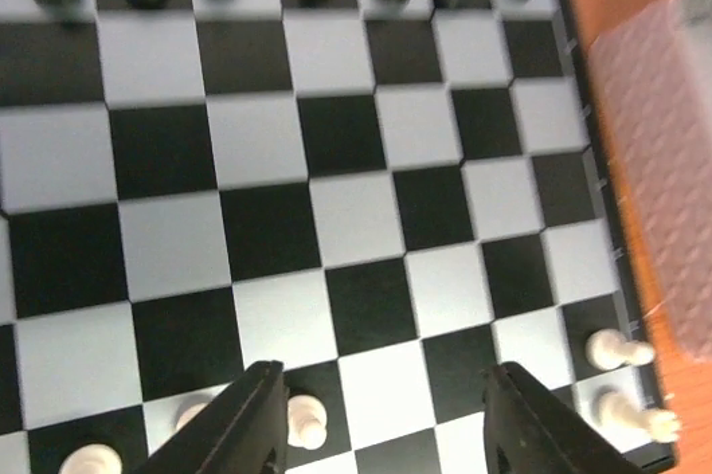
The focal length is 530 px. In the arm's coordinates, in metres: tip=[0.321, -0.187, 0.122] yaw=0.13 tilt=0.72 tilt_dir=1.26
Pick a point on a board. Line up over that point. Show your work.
Board: pixel (352, 190)
Where the gripper would land: (296, 358)
Error right in the picture ≈ 0.019 m
Error up in the picture ≈ 0.059 m
Picture right, in the arm's axes = (cos(yaw), sin(yaw)) = (cos(0.13), sin(0.13)) = (0.992, 0.130)
Picture up, in the arm's axes = (-sin(yaw), cos(yaw)) = (-0.130, 0.992)
Move = error right · picture right + error up · picture up = 0.019 · (0.992, 0.130) + 0.059 · (-0.130, 0.992) = (0.011, 0.061) m
Target = tip + move = (0.321, -0.187) + (0.011, 0.061) = (0.332, -0.126) m
Length of the move = √(0.011² + 0.061²) = 0.062 m
Lined up before the move (within 0.02 m)? 0.062 ≥ 0.02, so no
